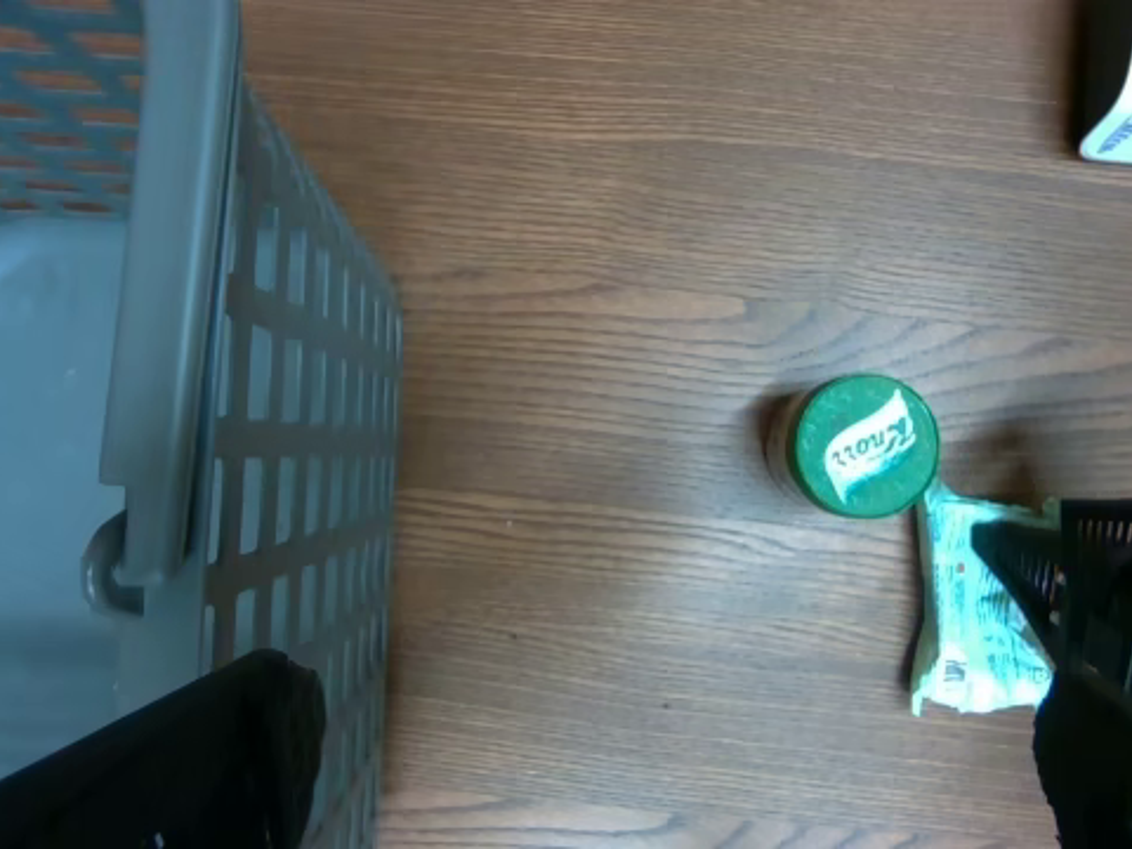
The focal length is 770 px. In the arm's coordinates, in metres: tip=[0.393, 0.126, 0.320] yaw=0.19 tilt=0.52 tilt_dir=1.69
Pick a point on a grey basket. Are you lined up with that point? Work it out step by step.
Grey basket: at (156, 319)
Going straight down, the gripper lands at: (641, 525)
Gap right in the image: about -0.098 m
Gap up in the image: about 0.057 m
Image right, in the arm's axes = (cos(yaw), sin(yaw)) = (cos(0.19), sin(0.19)) = (0.982, 0.189)
Image up, in the arm's axes = (-sin(yaw), cos(yaw)) = (-0.189, 0.982)
Move = gap right * image right + gap up * image up = -0.098 * (0.982, 0.189) + 0.057 * (-0.189, 0.982) = (-0.107, 0.037) m
New position = tip + move = (0.393, 0.126) + (-0.107, 0.037) = (0.286, 0.163) m
Distance to move = sqrt((-0.107)^2 + 0.037^2) = 0.113 m
Lined up (within 0.02 m)? 0.113 >= 0.02, so no
